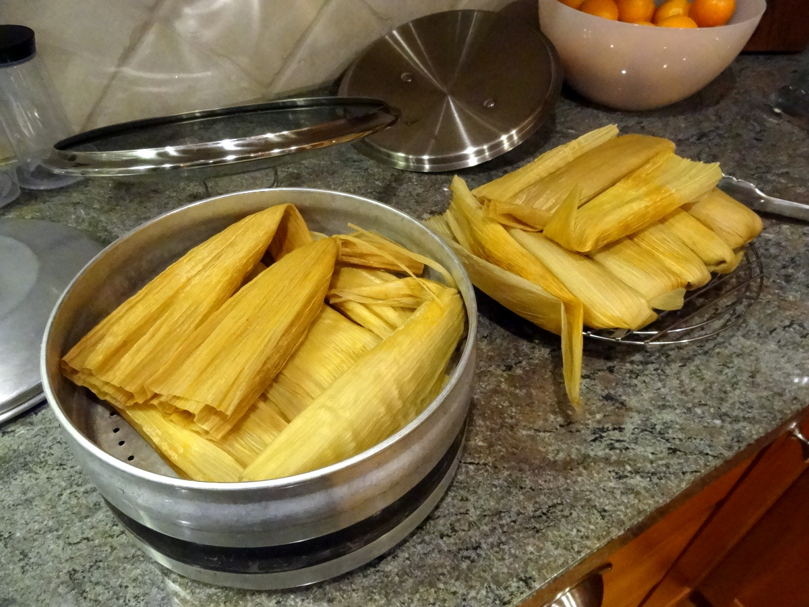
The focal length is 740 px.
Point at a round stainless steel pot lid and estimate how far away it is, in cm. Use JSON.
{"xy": [219, 138], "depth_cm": 60.9}
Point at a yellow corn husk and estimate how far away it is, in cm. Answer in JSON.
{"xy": [175, 304], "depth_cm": 47.7}
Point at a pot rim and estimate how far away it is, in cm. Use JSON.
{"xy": [272, 481], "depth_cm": 36.4}
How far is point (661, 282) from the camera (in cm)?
55.8
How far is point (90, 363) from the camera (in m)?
0.44
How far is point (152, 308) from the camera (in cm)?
47.2
